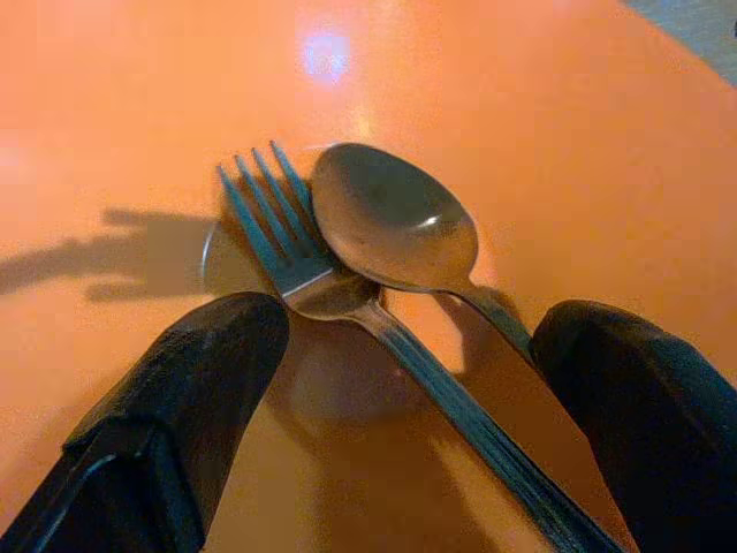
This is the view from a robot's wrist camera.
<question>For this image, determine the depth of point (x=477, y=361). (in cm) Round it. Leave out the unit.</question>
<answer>12</answer>
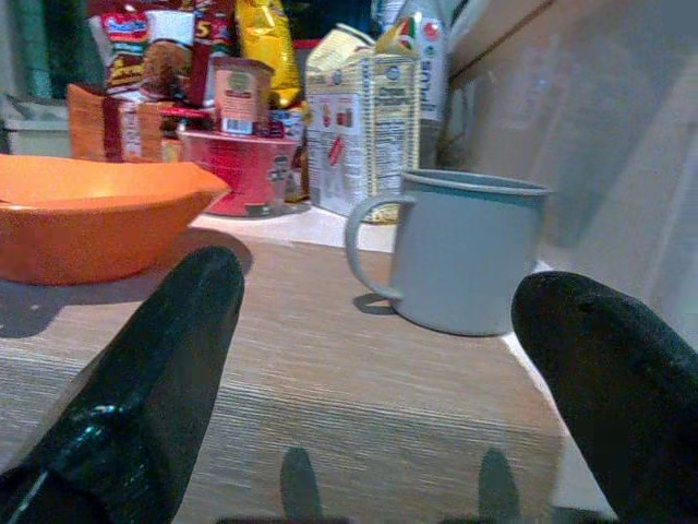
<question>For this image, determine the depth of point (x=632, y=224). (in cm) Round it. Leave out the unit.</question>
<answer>18</answer>
